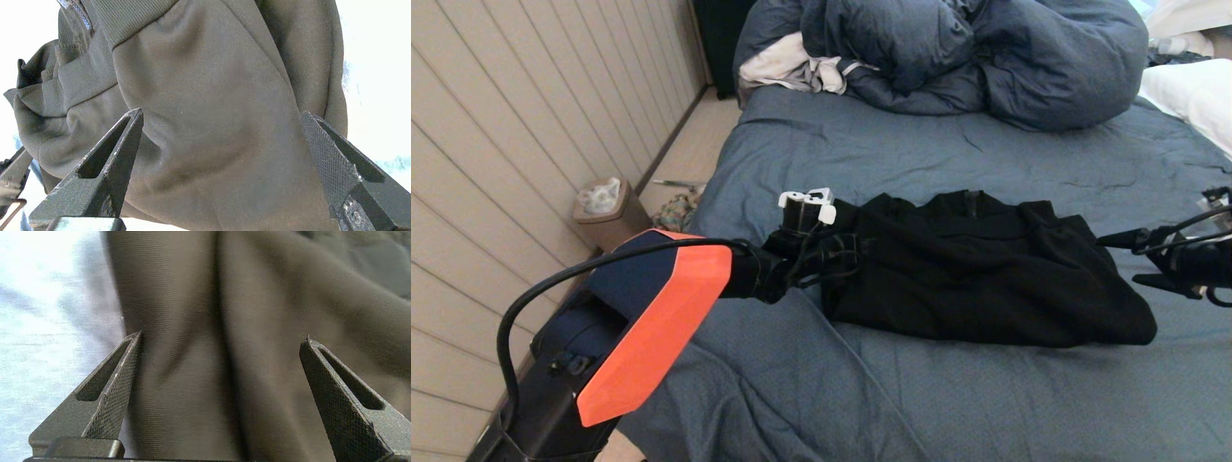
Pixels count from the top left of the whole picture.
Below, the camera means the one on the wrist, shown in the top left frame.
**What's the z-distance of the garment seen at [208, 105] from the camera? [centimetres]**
It's about 16.8 centimetres away.

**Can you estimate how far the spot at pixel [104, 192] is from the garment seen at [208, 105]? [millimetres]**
I'd say 108 millimetres.

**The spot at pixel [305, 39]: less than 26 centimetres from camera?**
Yep

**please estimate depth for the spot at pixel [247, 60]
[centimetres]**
15.2 centimetres, roughly.

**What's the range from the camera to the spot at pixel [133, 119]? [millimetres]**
Somewhere near 105 millimetres.

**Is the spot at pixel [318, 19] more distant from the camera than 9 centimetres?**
Yep

